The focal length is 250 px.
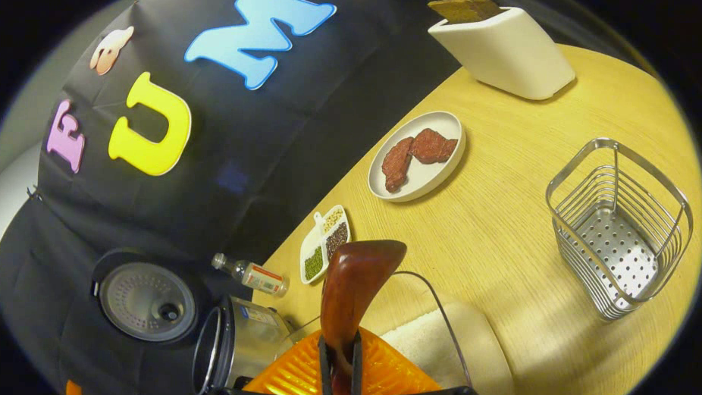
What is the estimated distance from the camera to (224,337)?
236mm

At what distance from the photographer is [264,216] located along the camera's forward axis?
0.728 metres

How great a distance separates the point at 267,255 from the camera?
2.654 feet

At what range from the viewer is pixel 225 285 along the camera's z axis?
2.810 feet

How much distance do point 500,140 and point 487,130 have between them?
0.143ft

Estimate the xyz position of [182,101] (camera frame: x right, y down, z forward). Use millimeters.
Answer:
(-462, -327, 511)

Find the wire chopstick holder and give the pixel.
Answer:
(617,230)

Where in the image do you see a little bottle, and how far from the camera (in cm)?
[250, 275], 48.2 cm

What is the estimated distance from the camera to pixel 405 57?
0.537m

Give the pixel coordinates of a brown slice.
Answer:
(465,10)

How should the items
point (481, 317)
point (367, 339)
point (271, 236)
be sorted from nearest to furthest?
point (367, 339) → point (481, 317) → point (271, 236)

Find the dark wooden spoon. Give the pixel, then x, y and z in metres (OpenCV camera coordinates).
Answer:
[359,279], at (0.004, 0.036, 0.091)

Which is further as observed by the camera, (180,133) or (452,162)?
(180,133)

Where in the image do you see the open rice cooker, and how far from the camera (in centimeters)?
(234, 343), 22.5 centimeters

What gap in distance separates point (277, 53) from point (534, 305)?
725 millimetres

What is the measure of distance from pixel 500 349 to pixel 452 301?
0.291 feet

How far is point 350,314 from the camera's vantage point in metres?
0.096

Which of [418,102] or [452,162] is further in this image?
[418,102]

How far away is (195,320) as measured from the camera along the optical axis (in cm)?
33.8

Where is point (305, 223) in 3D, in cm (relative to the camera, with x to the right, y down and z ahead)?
(-12.9, 8.3, 68.5)

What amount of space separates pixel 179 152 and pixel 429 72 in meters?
0.749

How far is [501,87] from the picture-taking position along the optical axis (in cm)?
30.4
